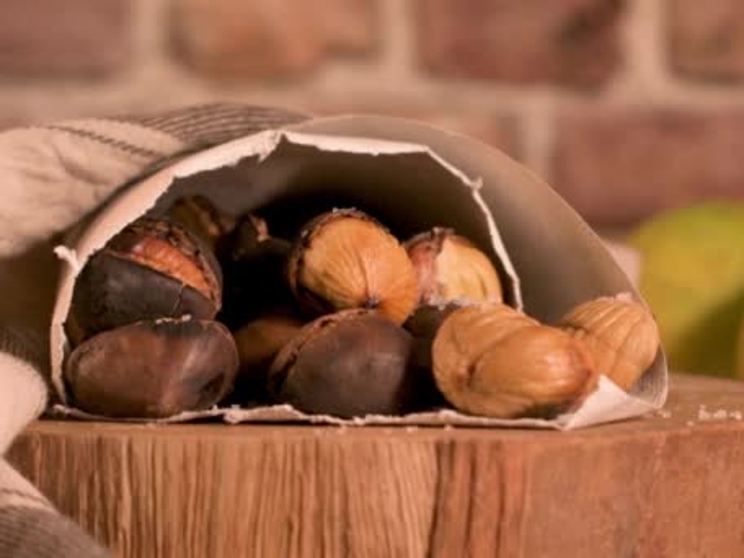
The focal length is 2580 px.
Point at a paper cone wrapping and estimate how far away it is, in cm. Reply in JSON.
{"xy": [408, 204], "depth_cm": 57.8}
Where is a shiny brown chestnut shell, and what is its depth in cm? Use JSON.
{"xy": [152, 369], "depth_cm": 50.4}
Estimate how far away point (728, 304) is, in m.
0.728
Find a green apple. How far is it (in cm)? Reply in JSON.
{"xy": [708, 276], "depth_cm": 73.1}
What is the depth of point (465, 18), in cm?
89.8
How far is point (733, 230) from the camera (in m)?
0.747
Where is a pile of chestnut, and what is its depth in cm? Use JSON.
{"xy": [328, 323], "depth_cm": 51.3}
